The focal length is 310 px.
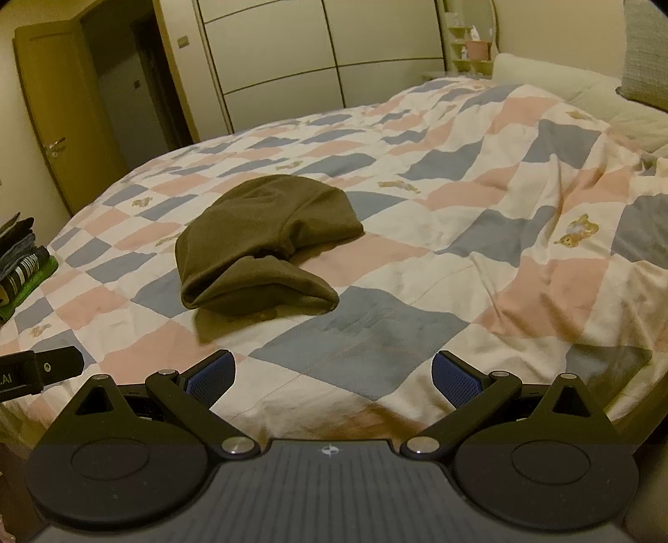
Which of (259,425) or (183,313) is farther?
(183,313)

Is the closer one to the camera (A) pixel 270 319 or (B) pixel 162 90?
(A) pixel 270 319

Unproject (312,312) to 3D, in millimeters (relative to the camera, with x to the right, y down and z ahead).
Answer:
(-24, 31, 337)

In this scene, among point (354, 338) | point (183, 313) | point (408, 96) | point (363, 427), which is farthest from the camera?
point (408, 96)

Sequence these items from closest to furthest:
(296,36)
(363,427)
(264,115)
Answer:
(363,427) → (296,36) → (264,115)

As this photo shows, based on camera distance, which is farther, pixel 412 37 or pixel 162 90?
pixel 162 90

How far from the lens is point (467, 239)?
0.40 meters

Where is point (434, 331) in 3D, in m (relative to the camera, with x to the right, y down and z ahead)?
(0.097, 0.046, 0.289)

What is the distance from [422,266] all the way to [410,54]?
2.25 m

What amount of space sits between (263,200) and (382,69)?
2.09 m

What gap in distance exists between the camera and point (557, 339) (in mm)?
250

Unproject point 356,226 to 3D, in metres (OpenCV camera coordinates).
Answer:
(0.031, -0.079, 0.427)

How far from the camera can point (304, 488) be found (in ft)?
0.15

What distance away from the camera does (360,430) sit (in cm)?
24.0

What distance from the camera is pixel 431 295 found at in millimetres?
325

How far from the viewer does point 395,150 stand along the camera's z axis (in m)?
0.72

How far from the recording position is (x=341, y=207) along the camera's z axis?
460 millimetres

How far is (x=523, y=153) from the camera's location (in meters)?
0.46

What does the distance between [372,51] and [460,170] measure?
1.91 meters

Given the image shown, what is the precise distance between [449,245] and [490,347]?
17.7 centimetres

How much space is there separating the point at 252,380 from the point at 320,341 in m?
0.08

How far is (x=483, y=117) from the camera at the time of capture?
567mm

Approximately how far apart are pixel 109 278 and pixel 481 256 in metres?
0.66
